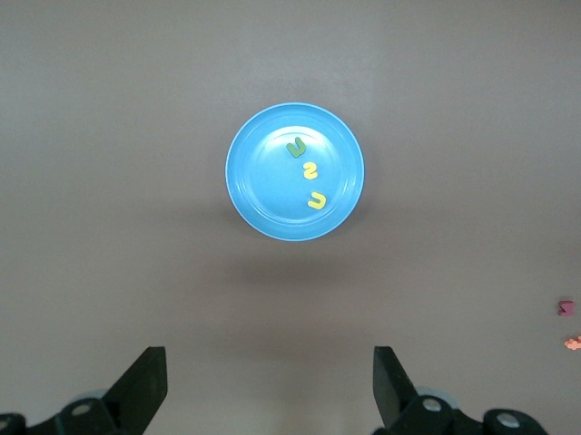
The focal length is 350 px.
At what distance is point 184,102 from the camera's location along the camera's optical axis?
500mm

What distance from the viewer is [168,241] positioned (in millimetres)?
546

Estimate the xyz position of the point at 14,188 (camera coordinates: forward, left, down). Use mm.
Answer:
(526, 421, -51)

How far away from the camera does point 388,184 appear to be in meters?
0.527

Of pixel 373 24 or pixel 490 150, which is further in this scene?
pixel 490 150

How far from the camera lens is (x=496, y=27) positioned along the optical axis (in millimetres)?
480

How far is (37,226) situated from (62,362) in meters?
0.238

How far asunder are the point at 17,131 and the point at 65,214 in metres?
0.134

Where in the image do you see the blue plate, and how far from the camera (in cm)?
(262, 194), 52.3 cm

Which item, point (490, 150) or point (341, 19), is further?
point (490, 150)

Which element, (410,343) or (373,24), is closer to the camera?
(373,24)

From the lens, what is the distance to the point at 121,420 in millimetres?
112

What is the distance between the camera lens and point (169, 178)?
1.719 feet

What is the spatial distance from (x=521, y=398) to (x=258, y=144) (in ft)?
2.054

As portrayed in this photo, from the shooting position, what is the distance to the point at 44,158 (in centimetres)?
51.6

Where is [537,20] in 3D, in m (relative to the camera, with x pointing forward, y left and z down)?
(0.478, -0.335, -0.276)

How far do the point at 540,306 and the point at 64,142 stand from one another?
78.7cm

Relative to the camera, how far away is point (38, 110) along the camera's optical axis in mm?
501
